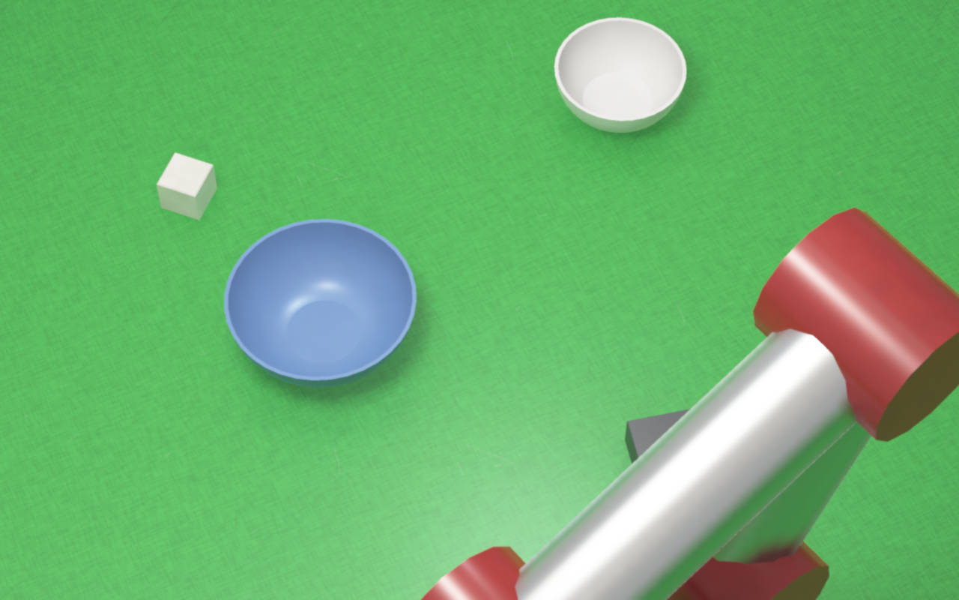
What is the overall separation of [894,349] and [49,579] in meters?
0.706

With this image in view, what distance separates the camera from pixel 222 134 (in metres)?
1.872

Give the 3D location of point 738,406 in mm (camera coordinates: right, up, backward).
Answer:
(151, -62, -1282)

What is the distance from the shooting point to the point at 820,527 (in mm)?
1669

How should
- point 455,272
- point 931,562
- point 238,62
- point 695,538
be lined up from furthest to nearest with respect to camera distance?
point 238,62
point 455,272
point 931,562
point 695,538

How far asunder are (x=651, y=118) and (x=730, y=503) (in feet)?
2.003

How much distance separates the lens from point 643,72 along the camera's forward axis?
189.8cm

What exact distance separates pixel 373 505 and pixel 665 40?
489mm

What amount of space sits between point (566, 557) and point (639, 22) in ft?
2.327

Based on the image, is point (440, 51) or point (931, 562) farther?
point (440, 51)

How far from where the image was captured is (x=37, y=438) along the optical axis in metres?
1.709

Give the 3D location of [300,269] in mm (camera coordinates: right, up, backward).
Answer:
(-145, 25, -1775)

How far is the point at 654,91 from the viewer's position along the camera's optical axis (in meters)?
1.889

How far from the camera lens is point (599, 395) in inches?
68.19

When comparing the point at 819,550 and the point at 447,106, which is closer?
the point at 819,550

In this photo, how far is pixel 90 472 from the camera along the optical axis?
169.3 cm

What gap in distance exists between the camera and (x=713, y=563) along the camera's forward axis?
139.1 cm

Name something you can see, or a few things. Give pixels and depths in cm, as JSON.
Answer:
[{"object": "bowl", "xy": [320, 302], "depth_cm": 177.4}]
